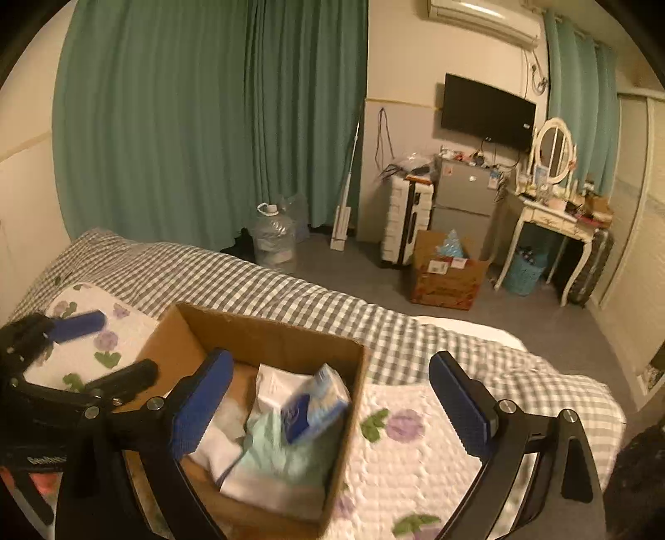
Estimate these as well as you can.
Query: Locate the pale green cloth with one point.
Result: x=286, y=452
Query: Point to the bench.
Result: I don't see any bench in this image.
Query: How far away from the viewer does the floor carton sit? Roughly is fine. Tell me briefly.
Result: Close to 1317 millimetres.
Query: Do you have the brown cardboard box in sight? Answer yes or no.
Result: yes
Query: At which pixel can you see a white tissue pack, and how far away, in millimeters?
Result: x=278, y=386, 254 millimetres
